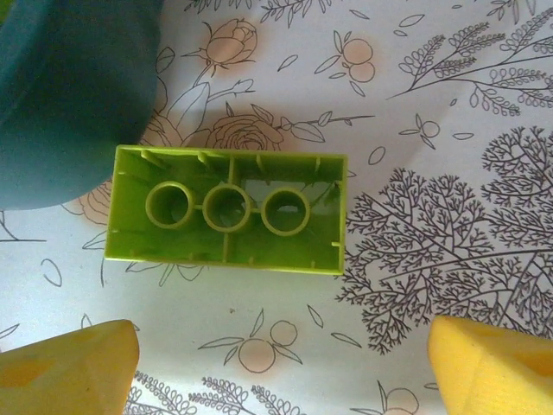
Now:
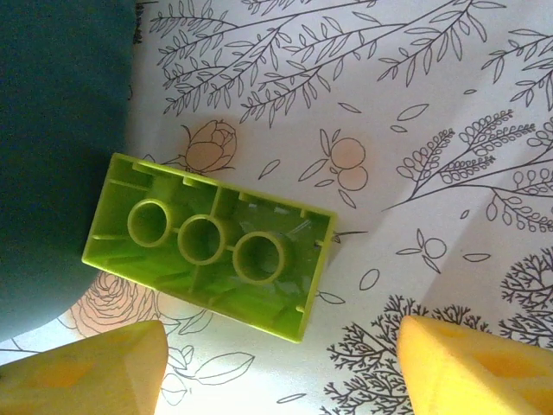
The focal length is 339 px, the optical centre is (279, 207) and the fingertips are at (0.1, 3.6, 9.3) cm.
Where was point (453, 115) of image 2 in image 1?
[444, 24]
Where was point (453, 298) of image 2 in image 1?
[445, 169]
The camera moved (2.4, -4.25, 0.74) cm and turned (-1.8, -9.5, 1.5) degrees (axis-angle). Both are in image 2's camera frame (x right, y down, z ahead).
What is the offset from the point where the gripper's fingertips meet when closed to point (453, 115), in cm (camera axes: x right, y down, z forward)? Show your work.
Match in image 1: (444, 24)
Lens distortion: small
With the camera's turn undone = (444, 24) rotated by (1.8, 9.5, -1.5) degrees = (519, -16)
Shift in y = -16 − 115 = -131 px
Pixels from centre = -16 − 207 = -223 px
Depth = (focal length × move down − pixels from centre × move ahead) / shift = (339 × (-4.25) − (-223) × 0.74) / (-131) = (-1440.75 − (-165.02)) / (-131) = -1275.73 / (-131) = 9.7 cm
Right of the camera = (x − centre x) × depth / focal length = (453 − 279) × 9.7 / 339 = 5.0 cm
Down from the camera = (y − centre y) × depth / focal length = (115 − 207) × 9.7 / 339 = -2.6 cm
From the fingertips = (right, down, depth) − fingertips = (5.0, -2.6, 9.7) − (0.1, 3.6, 9.3) = (4.9, -6.2, 0.4) cm
Would the fingertips close on that exact spot? no
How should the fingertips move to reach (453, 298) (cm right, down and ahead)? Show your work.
Match in image 1: (445, 169)
Lens distortion: small
With the camera's turn undone = (445, 169) rotated by (1.8, 9.5, -1.5) degrees = (521, 148)
Shift in y = 148 − 298 = -150 px
Pixels from centre = 148 − 207 = -59 px
Depth = (focal length × move down − pixels from centre × move ahead) / shift = (339 × (-4.25) − (-59) × 0.74) / (-150) = (-1440.75 − (-43.66)) / (-150) = -1397.09 / (-150) = 9.3 cm
Right of the camera = (x − centre x) × depth / focal length = (453 − 279) × 9.3 / 339 = 4.8 cm
Down from the camera = (y − centre y) × depth / focal length = (298 − 207) × 9.3 / 339 = 2.5 cm
From the fingertips = (right, down, depth) − fingertips = (4.8, 2.5, 9.3) − (0.1, 3.6, 9.3) = (4.7, -1.1, 0.0) cm
Would the fingertips close on that exact spot? maybe
